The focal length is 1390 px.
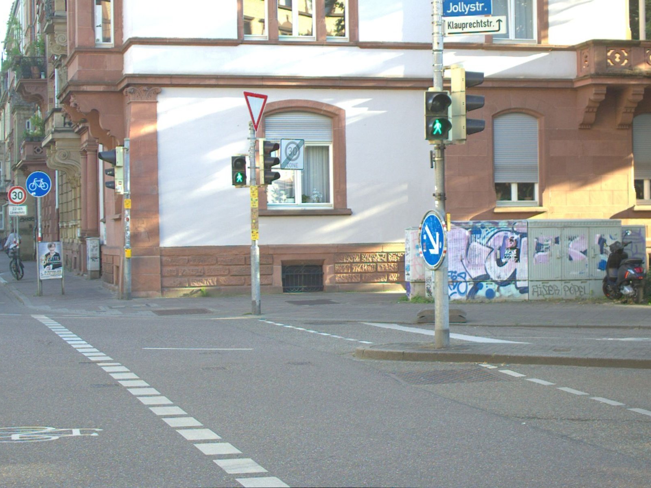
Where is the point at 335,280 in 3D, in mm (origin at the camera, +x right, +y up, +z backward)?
(236, -834, -31612)

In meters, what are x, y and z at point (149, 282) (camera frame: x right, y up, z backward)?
(-3.86, -0.83, -30.46)

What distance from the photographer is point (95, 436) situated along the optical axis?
9.95m

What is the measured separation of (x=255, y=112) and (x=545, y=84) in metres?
6.86

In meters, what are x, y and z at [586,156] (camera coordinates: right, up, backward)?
(6.17, 2.06, -33.01)

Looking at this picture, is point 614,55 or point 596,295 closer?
point 596,295

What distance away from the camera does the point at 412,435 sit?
33.6ft

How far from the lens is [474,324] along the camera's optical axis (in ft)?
77.9

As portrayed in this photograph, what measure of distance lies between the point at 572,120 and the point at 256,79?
25.1ft

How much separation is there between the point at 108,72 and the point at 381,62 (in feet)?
20.6

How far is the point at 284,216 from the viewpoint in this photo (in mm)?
31389

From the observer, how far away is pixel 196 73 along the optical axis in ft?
101

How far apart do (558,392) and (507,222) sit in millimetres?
15368

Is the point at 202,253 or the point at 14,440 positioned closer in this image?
the point at 14,440

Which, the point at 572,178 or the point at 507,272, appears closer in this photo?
the point at 507,272

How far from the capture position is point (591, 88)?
32797 mm

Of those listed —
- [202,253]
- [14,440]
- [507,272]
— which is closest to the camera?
[14,440]

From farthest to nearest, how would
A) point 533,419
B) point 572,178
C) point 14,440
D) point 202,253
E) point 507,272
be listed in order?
point 572,178 > point 202,253 > point 507,272 > point 533,419 > point 14,440

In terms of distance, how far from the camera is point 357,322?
2398 centimetres

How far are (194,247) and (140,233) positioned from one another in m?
1.30

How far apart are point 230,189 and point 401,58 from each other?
5002 millimetres

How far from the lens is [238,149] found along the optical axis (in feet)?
102

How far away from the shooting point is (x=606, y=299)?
27.6 meters
